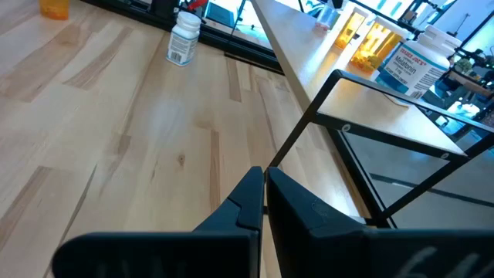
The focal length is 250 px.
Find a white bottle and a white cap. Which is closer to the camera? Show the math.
White bottle: at (184, 35), depth ≈ 42.3 cm
White cap: at (434, 37), depth ≈ 26.1 cm
Depths: 26.1 < 42.3
Closer: white cap
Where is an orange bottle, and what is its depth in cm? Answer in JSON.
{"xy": [54, 11], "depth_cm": 40.7}
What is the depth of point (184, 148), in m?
0.315
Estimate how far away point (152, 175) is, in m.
0.268
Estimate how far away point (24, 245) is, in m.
0.182
